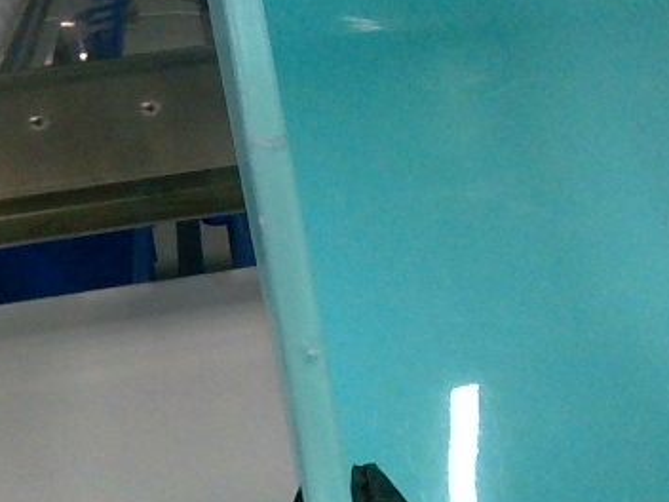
What's the depth to pixel 628,44? [centimeters] Reply in plain English.

In this image, the depth of pixel 628,44 is roughly 21.2 cm.

Which lies at the greater depth: pixel 179,90 or pixel 641,236? Reply in plain English.

Comparing pixel 641,236 and pixel 179,90, the more distant object is pixel 179,90.

Please report the distance between the lens and pixel 248,10. [centimeters] Reply in plain English.

Pixel 248,10 lies at roughly 7.1 cm from the camera.

